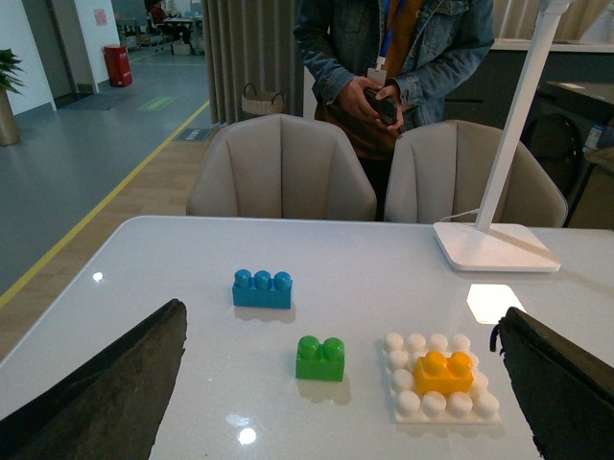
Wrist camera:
viewer distance to the chairs located at [434, 177]	1001 millimetres
the point at [400, 335] observed depth	552 millimetres
depth to the point at [415, 254]	801 millimetres
the point at [415, 254] to the chairs located at [434, 177] dist	295 millimetres
the point at [234, 137] distance from lens	961 millimetres
foreground pick, the point at [225, 428] vs the point at [424, 195]	the point at [225, 428]
the point at [401, 192] depth	959 millimetres
